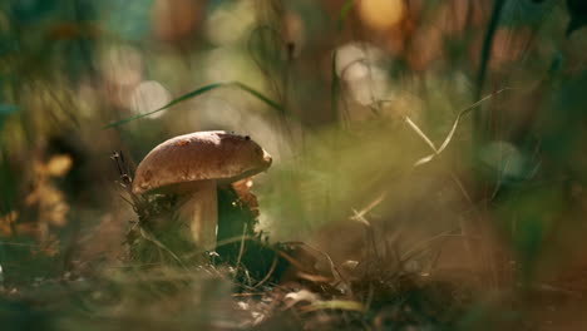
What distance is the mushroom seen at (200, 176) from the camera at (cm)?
Around 46.6 cm

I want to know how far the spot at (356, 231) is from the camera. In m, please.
Around 0.493 m

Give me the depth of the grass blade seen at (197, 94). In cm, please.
Around 42.7 cm

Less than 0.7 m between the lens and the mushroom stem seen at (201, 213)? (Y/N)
Y

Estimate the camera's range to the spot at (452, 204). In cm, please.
Around 42.8 cm

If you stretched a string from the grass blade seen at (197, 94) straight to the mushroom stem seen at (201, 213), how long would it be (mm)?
Around 95 mm

